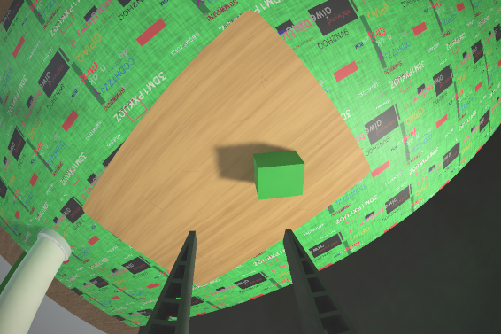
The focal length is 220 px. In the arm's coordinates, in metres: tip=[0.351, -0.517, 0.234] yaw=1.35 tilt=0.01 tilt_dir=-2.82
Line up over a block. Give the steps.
Block: pixel (278, 174)
Spot straight below the gripper: (232, 144)
Offset right in the image ≈ 0.051 m
Offset up in the image ≈ -0.021 m
Image right, in the arm's axes = (cos(yaw), sin(yaw)) = (cos(1.35), sin(1.35)) = (0.219, 0.976)
Image up, in the arm's axes = (-sin(yaw), cos(yaw)) = (-0.976, 0.219)
Move = offset right × image right + offset up × image up = 0.051 × (0.219, 0.976) + (-0.021) × (-0.976, 0.219) = (0.032, 0.045) m
New position = tip + move = (0.351, -0.517) + (0.032, 0.045) = (0.383, -0.472) m
Distance to move = √(0.032² + 0.045²) = 0.055 m
Lined up to begin with (within 0.02 m)? 0.055 ≥ 0.02, so no
